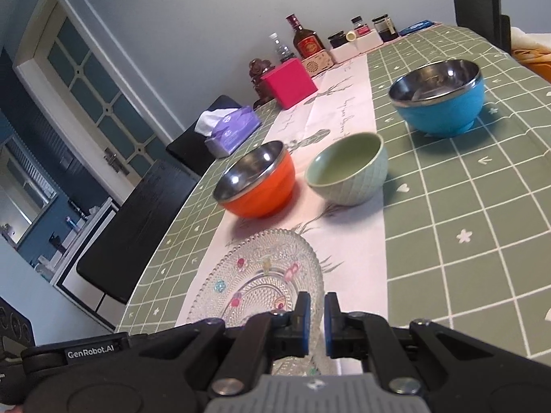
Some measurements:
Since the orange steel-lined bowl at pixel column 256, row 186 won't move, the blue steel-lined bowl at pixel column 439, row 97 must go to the left in the image to meet it.
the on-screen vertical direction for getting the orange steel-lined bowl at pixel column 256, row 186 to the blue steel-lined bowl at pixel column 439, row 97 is up
